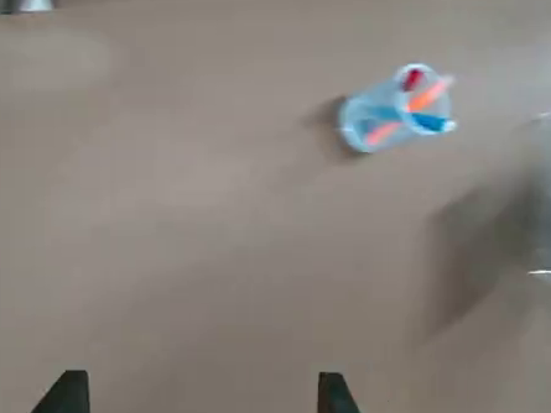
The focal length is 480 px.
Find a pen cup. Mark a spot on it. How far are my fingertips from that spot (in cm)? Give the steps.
Where the fingertips would meet: pixel (205, 386), depth ~ 15.6 cm
Pen cup: pixel (396, 113), depth ~ 60.1 cm
Ahead = object depth - fingertip depth = 60.1 - 15.6 = 44.5 cm
Right of the fingertips ~ 21.6 cm
Down from the fingertips ~ -19.8 cm
Total distance = sqrt(ahead**2 + right**2 + down**2) = sqrt(44.5**2 + 21.6**2 + (-19.8)**2) = 53.3 cm
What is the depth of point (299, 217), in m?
0.594
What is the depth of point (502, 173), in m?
0.831
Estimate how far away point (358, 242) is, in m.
0.639
